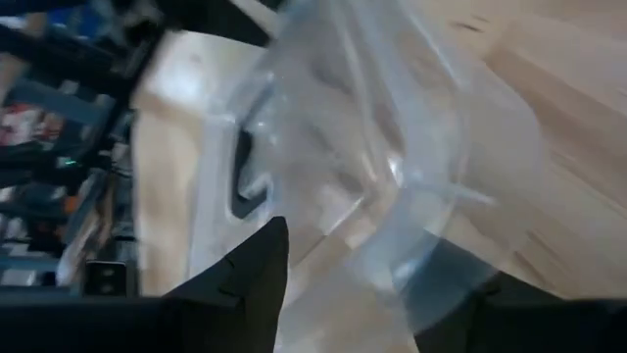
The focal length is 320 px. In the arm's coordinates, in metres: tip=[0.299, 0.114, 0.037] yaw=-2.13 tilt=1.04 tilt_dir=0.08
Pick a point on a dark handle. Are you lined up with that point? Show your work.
Dark handle: at (245, 205)
Going straight down, the gripper lands at: (411, 247)
Gap right in the picture ≈ -0.126 m
Gap up in the picture ≈ 0.046 m
Picture right, in the arm's axes = (cos(yaw), sin(yaw)) = (cos(-2.13), sin(-2.13)) = (-0.531, -0.848)
Picture up, in the arm's axes = (-sin(yaw), cos(yaw)) = (0.848, -0.531)
Move = gap right × picture right + gap up × picture up = -0.126 × (-0.531, -0.848) + 0.046 × (0.848, -0.531) = (0.106, 0.082) m
Goal = tip + move = (0.299, 0.114) + (0.106, 0.082) = (0.405, 0.196) m
Length of the move = √(0.106² + 0.082²) = 0.134 m
Lined up (within 0.02 m)? 0.134 ≥ 0.02, so no
